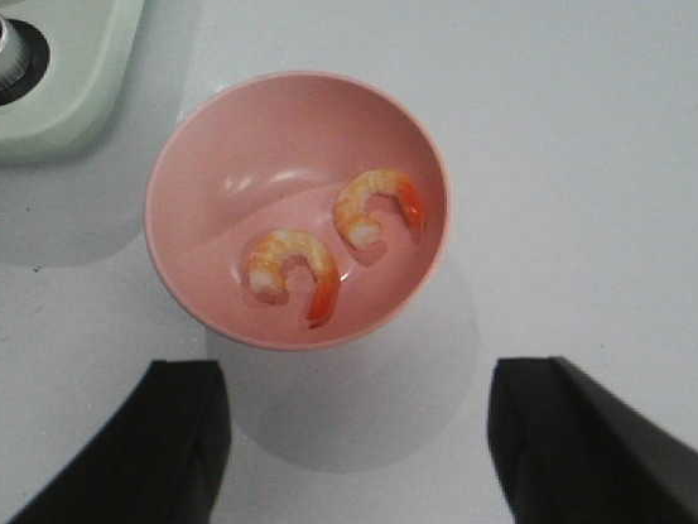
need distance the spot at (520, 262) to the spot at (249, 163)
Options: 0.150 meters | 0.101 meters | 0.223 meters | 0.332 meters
0.150 meters
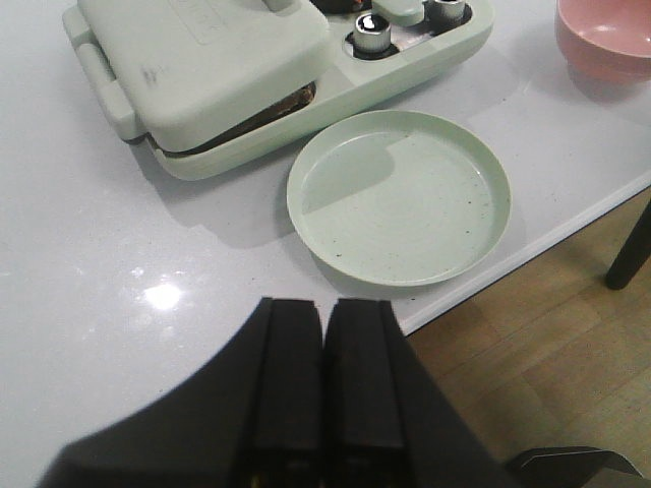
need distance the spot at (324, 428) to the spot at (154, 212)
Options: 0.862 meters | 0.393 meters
0.393 meters
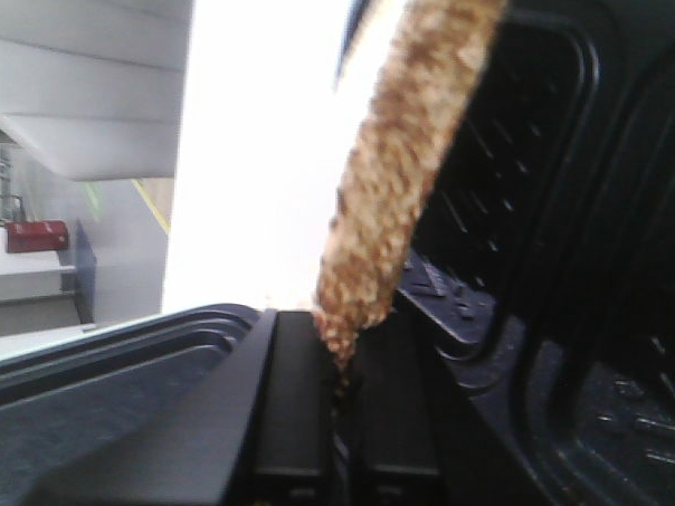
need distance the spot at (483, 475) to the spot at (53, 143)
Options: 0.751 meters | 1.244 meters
1.244 meters
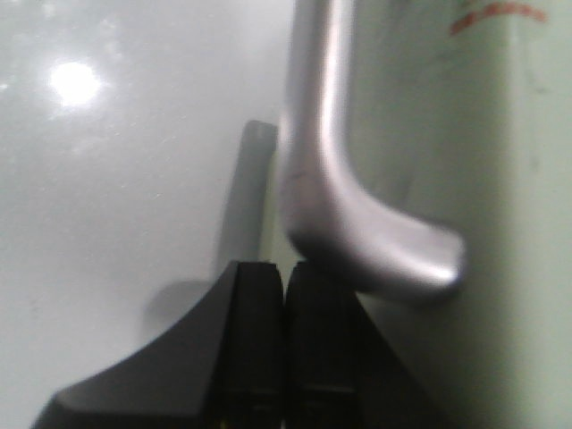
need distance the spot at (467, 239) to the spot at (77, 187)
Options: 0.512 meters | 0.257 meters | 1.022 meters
0.257 meters
